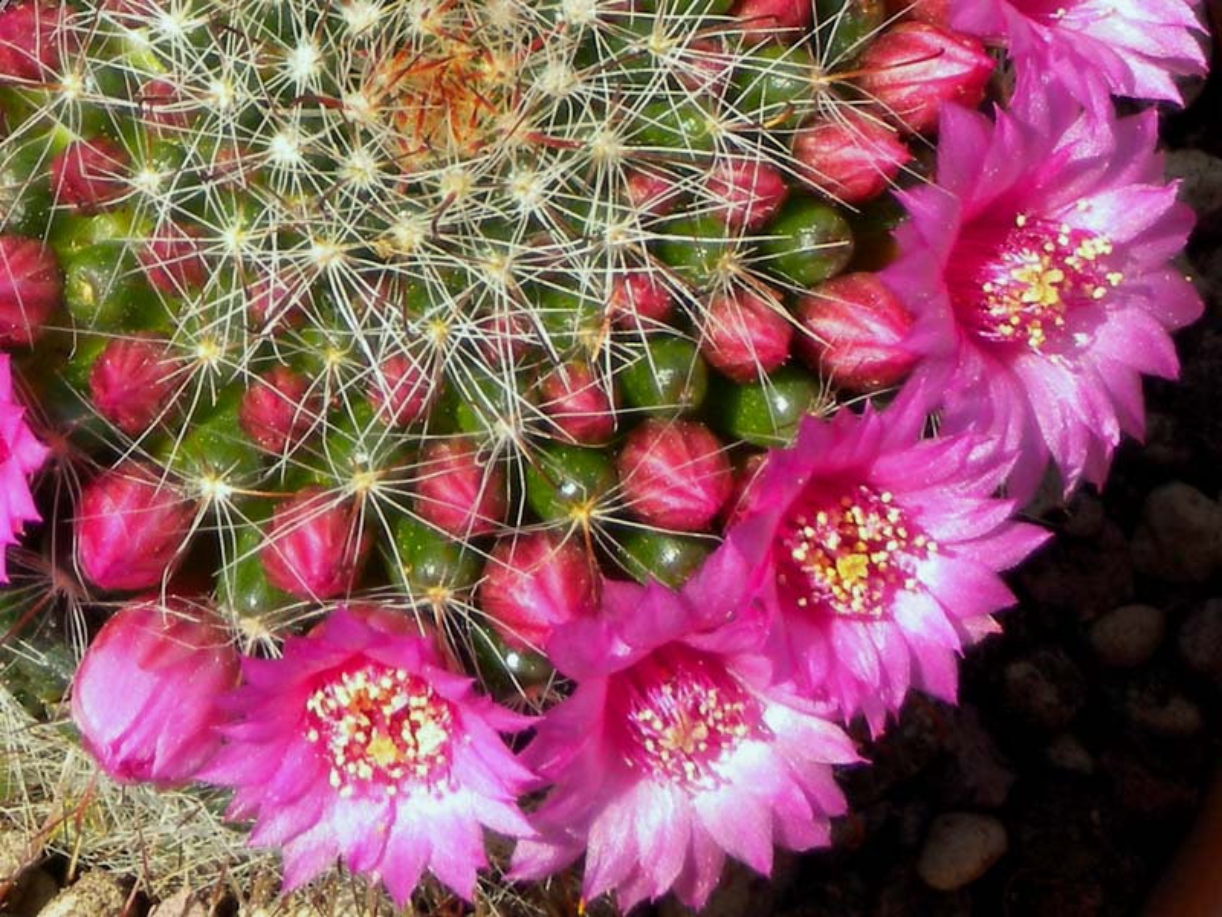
Measured from the camera, the pink flower bud located at (x=155, y=691) is 90 mm away.
Between the flower center located at (x=1030, y=280) and the pink flower bud located at (x=155, y=691), the distance is 38 mm.
The pink flower located at (x=1045, y=281) sits 93 mm from the camera.
